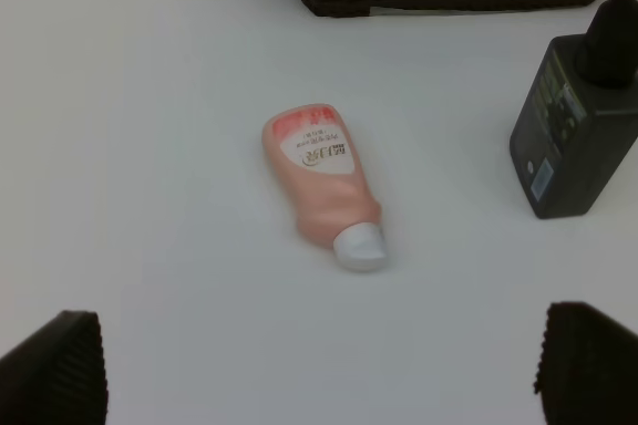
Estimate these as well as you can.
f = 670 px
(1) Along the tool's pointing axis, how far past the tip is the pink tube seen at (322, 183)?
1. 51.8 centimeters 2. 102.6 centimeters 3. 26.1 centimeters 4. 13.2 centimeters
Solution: 3
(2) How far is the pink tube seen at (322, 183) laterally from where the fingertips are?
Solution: right: 1.0 centimeters
